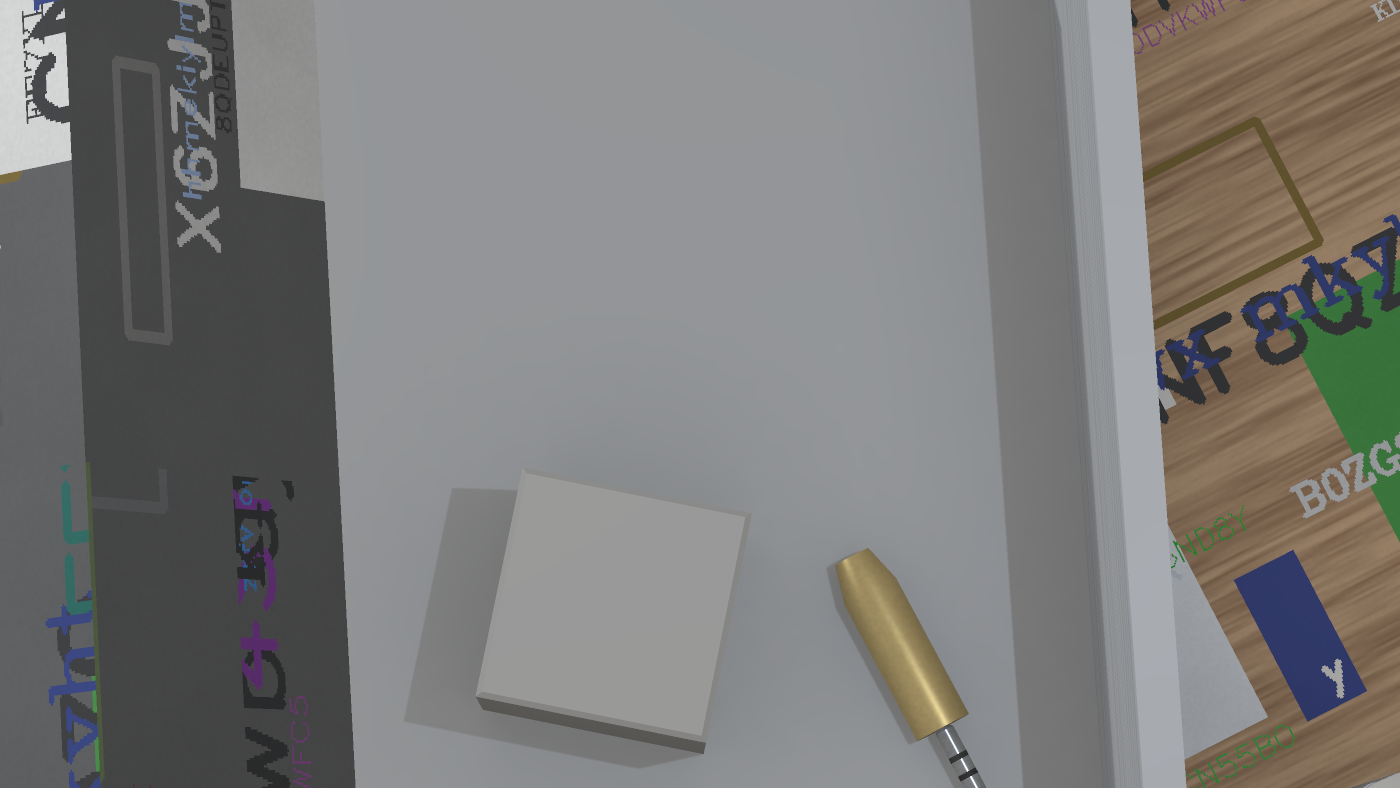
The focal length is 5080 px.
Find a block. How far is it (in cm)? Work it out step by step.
Position in the image: (613, 610)
Edge pixels: (588, 730), (636, 490)
Apparent span = sqrt((636 - 588)^2 + (730 - 490)^2) = 245 px
Real span ≈ 4.2 cm
Distance = focal length * real span / apparent span = 5080 * 4.2 / 245 = 87.1 cm
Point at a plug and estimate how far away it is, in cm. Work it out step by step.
Position in the image: (905, 657)
Edge pixels: (888, 687), (939, 660)
Apparent span = sqrt((939 - 888)^2 + (687 - 660)^2) = 58 px
Real span ≈ 1.0 cm
Distance = focal length * real span / apparent span = 5080 * 1.0 / 58 = 87.6 cm
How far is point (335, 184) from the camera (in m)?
0.907
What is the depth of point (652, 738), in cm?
87.7
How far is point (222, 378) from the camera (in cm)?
76.7
